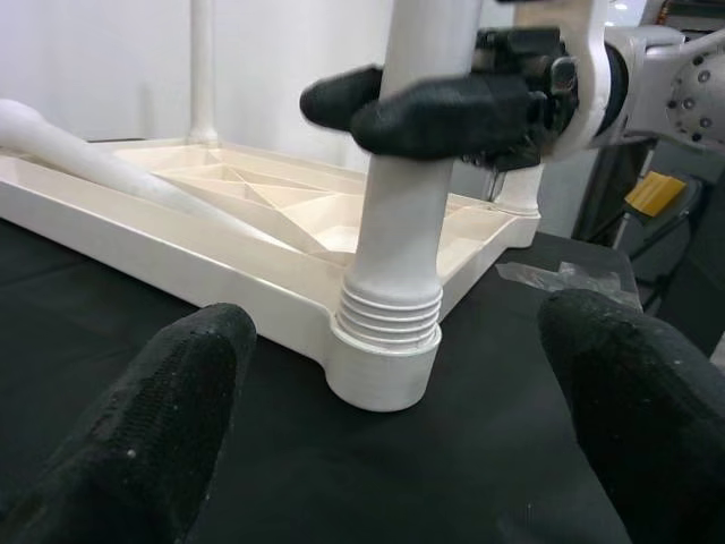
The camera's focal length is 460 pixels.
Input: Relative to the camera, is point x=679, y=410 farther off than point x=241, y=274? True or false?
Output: False
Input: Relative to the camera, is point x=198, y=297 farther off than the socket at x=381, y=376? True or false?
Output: True
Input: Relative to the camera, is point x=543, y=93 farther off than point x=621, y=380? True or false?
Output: True
